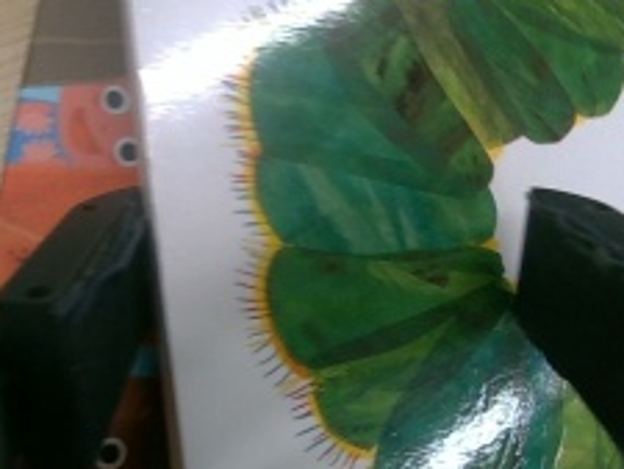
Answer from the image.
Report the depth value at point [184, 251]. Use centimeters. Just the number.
7.8
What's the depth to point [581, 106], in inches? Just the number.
4.1
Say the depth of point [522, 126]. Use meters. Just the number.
0.098
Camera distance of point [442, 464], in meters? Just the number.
0.087
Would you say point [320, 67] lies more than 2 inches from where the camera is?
yes
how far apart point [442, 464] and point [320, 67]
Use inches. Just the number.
2.3
